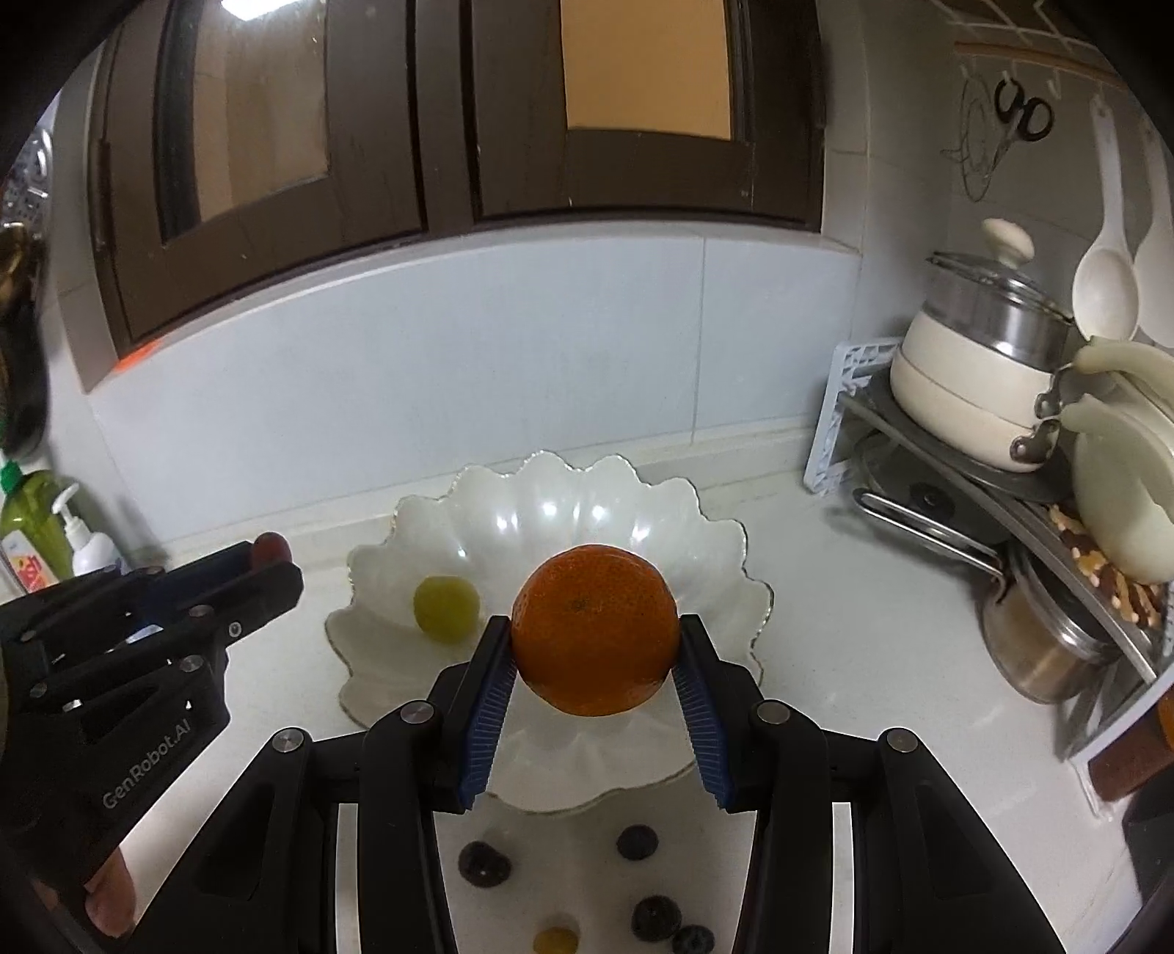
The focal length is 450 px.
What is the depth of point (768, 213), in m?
0.369
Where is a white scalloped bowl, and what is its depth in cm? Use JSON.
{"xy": [491, 531], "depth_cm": 37.4}
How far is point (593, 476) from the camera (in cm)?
38.0
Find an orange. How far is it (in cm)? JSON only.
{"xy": [593, 627], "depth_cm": 10.3}
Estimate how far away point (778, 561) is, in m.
0.377
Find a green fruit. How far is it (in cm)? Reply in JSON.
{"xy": [446, 604], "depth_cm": 29.3}
